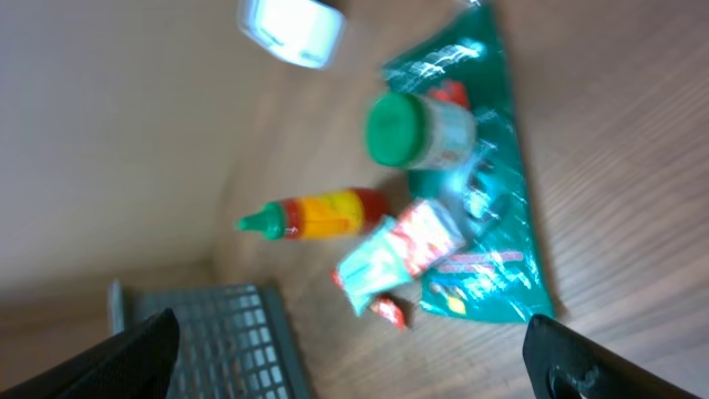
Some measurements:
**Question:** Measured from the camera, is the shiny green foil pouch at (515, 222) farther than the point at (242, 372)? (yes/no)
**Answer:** no

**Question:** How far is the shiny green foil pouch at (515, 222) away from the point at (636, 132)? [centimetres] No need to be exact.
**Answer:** 11

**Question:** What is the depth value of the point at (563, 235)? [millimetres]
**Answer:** 289

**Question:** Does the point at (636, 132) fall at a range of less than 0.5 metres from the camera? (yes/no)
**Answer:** yes

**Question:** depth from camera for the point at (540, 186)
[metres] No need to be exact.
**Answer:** 0.30

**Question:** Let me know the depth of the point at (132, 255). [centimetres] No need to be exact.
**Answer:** 98

